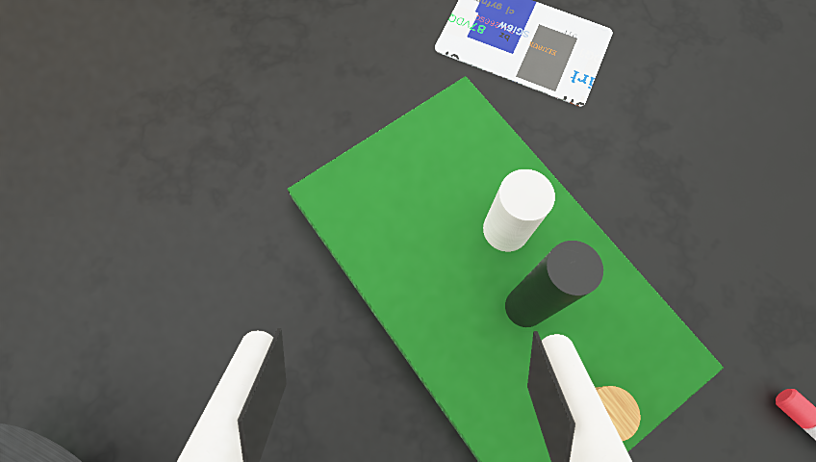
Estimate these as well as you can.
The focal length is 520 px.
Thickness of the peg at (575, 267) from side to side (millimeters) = 18mm
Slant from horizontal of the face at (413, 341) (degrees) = 0°
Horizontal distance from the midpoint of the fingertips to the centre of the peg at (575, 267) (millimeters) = 60mm
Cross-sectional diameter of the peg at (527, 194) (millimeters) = 21mm
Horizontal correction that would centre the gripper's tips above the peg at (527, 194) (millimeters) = 80mm
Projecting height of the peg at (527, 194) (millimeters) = 42mm
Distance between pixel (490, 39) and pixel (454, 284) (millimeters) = 142mm
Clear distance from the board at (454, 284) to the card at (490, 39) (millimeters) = 16mm
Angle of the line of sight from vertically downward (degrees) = 18°
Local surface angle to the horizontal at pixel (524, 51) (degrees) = 0°
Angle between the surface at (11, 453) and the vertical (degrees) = 0°
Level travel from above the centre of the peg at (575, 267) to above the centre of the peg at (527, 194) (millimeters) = 36mm
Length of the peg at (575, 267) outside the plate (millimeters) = 69mm
